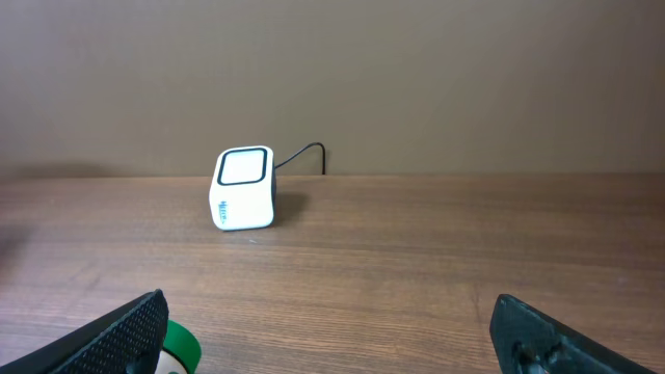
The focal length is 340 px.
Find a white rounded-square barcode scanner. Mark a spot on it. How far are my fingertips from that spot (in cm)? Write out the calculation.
Where the fingertips would meet: pixel (328, 309), depth: about 9.5 cm
White rounded-square barcode scanner: pixel (243, 187), depth: about 48.2 cm
Ahead = object depth - fingertip depth = 48.2 - 9.5 = 38.7 cm
Right of the fingertips: about -12.2 cm
Down from the fingertips: about -3.3 cm
Straight-line distance = sqrt(ahead^2 + right^2 + down^2) = sqrt(38.7^2 + (-12.2)^2 + (-3.3)^2) = 40.7 cm
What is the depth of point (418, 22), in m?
0.51
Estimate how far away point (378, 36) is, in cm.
52.5
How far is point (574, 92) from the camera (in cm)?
51.4
